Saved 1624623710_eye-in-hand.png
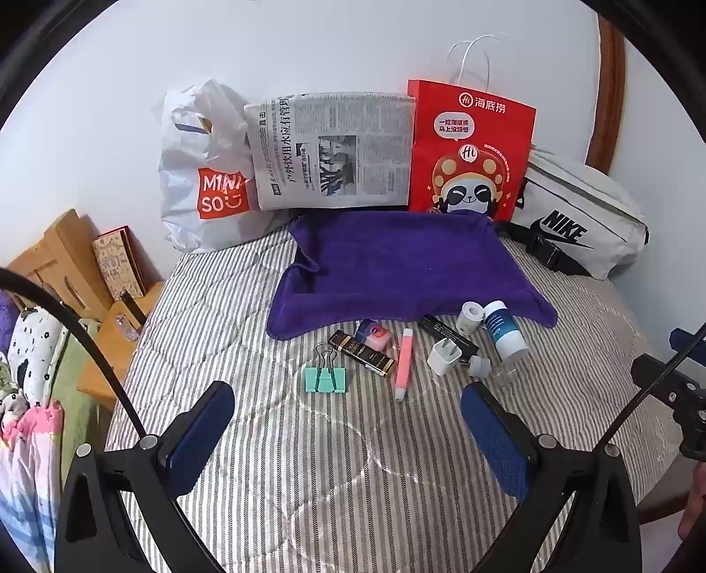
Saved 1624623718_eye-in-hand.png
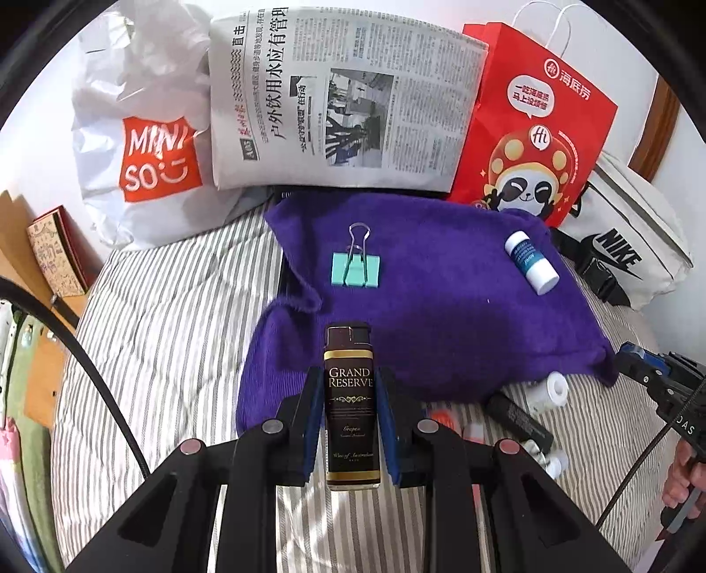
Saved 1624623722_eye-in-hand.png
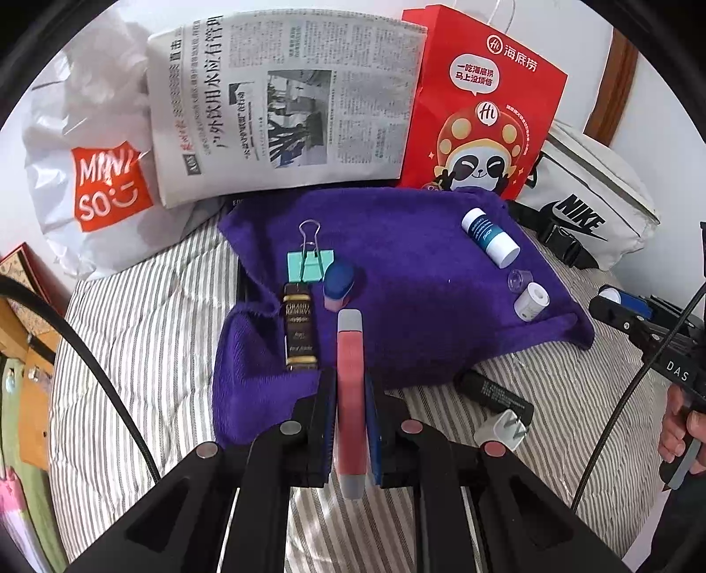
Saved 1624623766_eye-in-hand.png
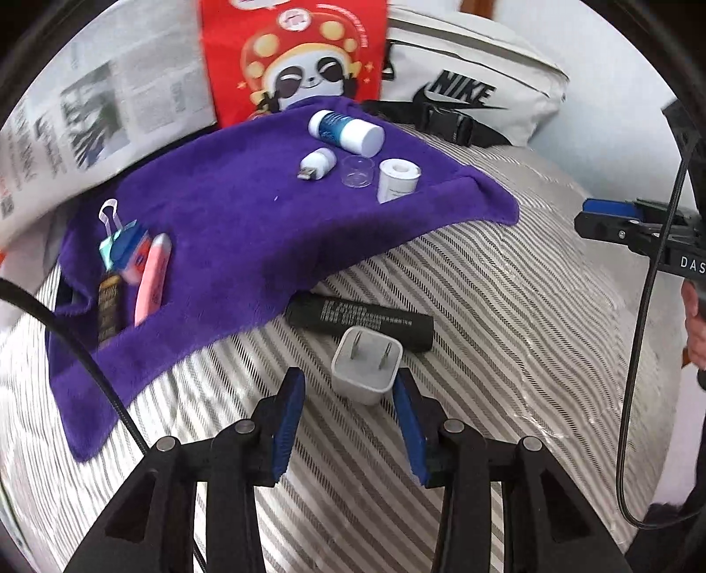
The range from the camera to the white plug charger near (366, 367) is 116mm.
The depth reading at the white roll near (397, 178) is 175mm.
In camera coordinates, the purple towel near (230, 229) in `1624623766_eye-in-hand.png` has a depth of 183mm.
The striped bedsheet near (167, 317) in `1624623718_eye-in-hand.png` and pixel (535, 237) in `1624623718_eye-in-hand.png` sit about 443mm from each other.
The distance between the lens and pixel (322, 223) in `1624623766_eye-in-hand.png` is 139mm.
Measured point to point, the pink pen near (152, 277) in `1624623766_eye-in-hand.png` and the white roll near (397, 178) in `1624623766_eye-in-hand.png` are 179mm apart.
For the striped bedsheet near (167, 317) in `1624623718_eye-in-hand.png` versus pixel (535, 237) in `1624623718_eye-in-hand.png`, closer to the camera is the striped bedsheet near (167, 317) in `1624623718_eye-in-hand.png`.
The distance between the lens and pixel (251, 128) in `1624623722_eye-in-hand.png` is 201mm.
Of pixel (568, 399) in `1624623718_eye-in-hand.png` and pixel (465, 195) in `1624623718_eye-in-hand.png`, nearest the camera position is pixel (568, 399) in `1624623718_eye-in-hand.png`.
